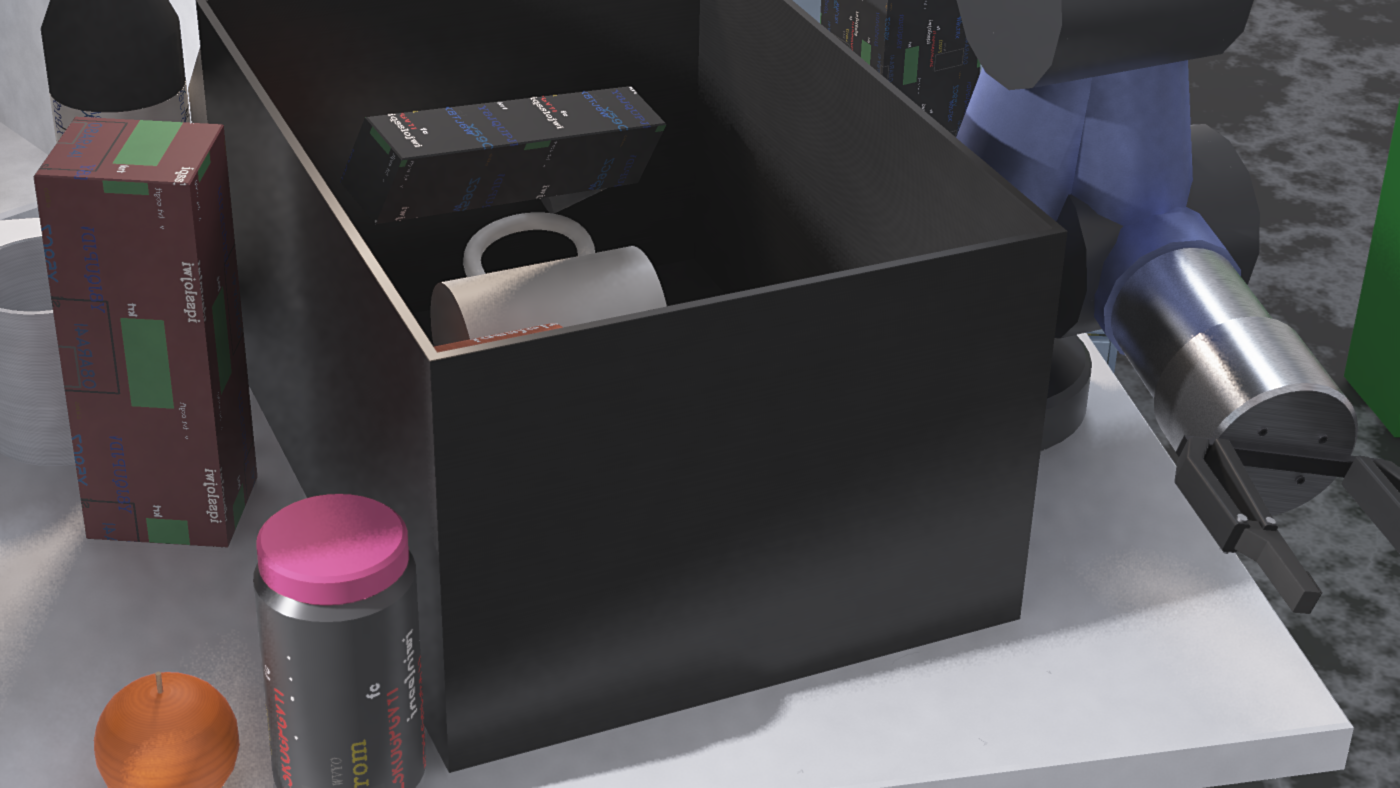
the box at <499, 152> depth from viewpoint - 120.6 cm.
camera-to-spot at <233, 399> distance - 118.5 cm.
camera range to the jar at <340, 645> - 96.6 cm.
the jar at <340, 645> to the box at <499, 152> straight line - 33.6 cm.
